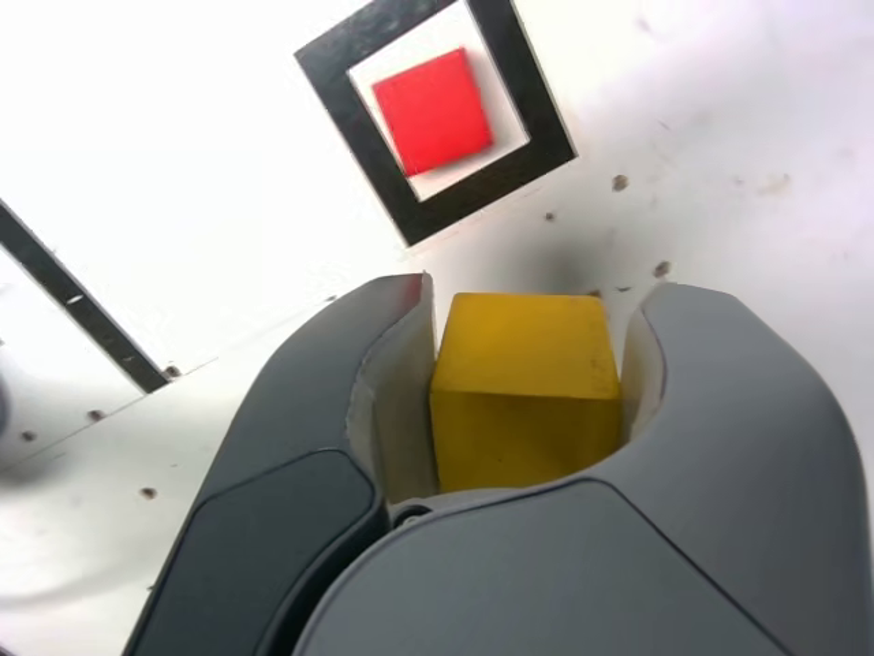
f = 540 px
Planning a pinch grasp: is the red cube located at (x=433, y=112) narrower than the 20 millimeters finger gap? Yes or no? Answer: no
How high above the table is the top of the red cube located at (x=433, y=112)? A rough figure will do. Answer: Its top is 41 millimeters up.
